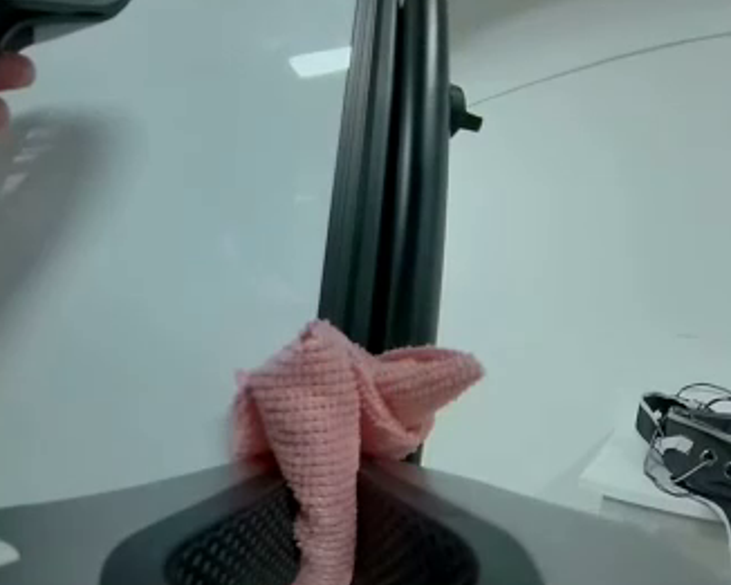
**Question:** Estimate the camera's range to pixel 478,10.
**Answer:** 161.2cm

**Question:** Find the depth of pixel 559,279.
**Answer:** 119.8cm

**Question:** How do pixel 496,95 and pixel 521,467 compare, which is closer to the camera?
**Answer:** pixel 521,467

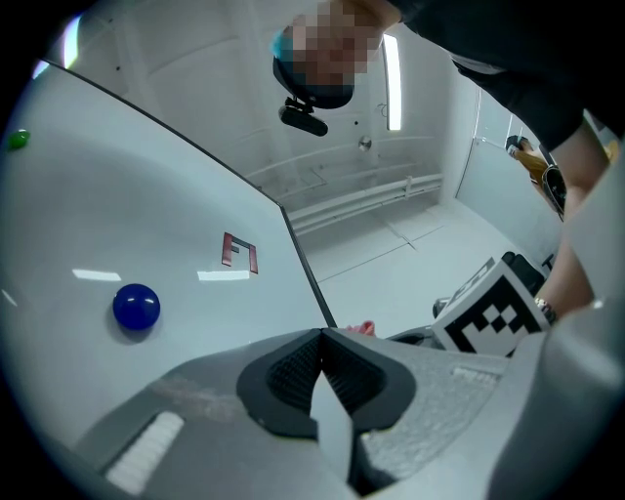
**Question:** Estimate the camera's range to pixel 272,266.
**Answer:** 20.5cm

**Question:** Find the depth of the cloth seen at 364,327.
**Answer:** 16.4cm

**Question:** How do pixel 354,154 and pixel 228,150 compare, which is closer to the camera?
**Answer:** pixel 228,150

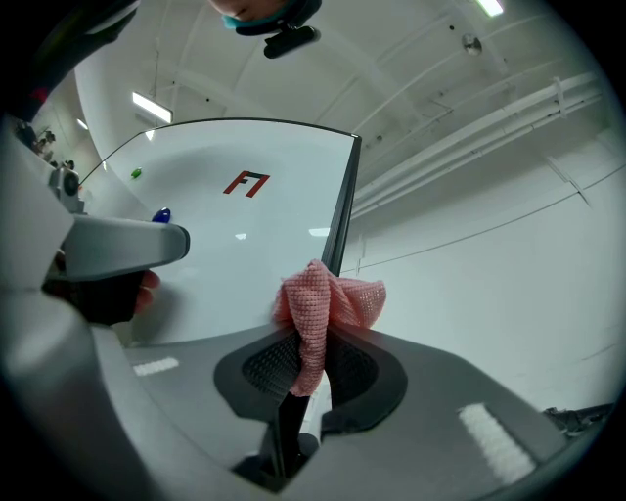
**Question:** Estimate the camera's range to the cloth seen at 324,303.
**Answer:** 8.3cm

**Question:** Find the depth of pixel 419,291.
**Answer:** 111.0cm

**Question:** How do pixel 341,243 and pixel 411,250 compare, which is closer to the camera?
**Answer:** pixel 341,243

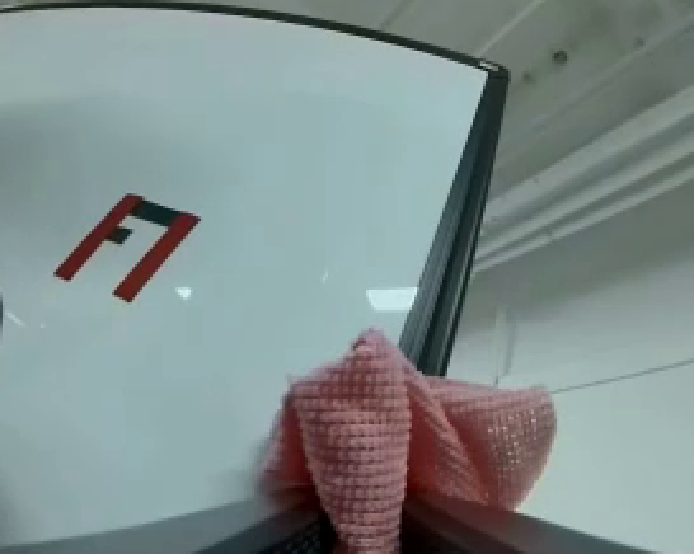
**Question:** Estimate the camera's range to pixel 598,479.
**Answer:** 105.7cm

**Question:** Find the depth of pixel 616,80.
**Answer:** 141.4cm

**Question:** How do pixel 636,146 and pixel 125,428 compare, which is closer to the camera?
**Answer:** pixel 125,428

